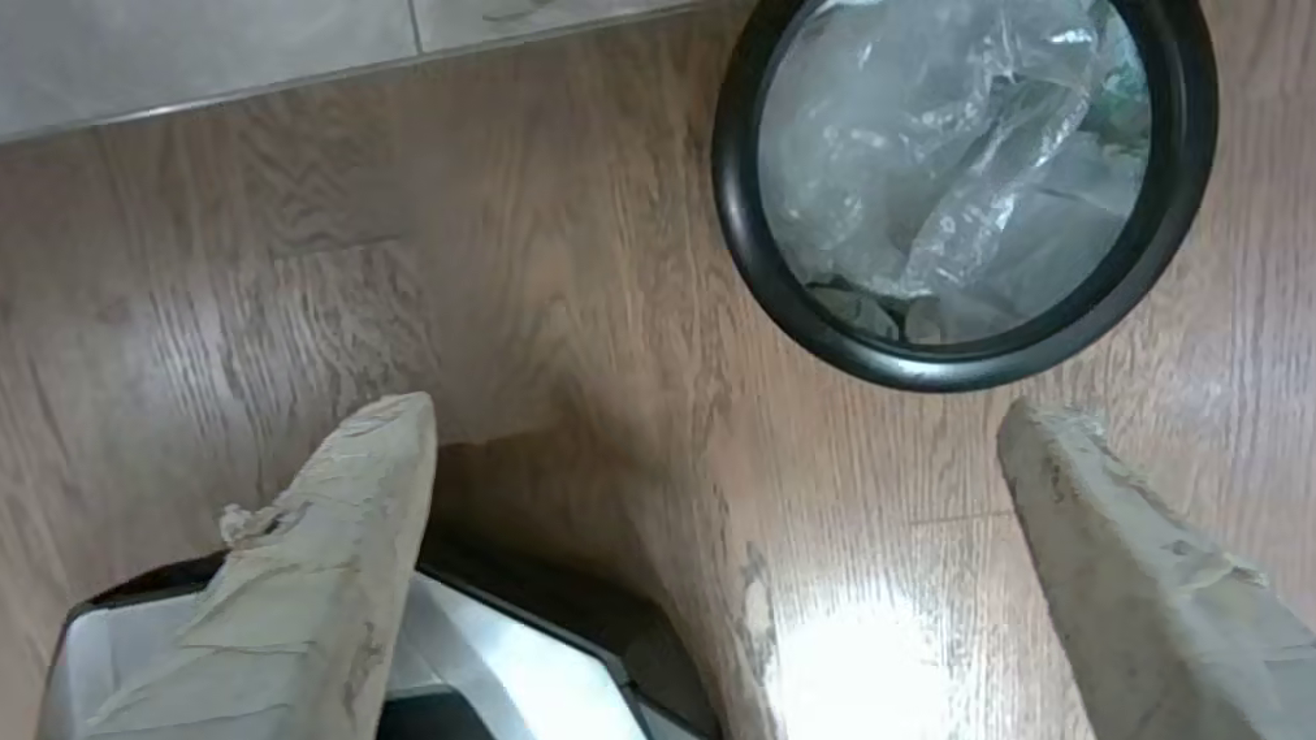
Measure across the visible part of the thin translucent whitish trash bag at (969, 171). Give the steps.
Actual size ≈ 16.8 cm
Edge pixels: (761, 171), (1143, 171)
Apparent size = 1143 - 761 = 382 px
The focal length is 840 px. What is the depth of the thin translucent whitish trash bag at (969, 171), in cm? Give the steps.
Depth = focal length * actual size / apparent size = 840 * 16.8 / 382 = 36.9 cm
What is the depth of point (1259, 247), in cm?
66.0
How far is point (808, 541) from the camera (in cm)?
76.2
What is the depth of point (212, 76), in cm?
68.8
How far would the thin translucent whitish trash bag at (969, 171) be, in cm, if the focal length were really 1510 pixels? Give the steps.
Depth = focal length * actual size / apparent size = 1510 * 16.8 / 382 = 66.4 cm
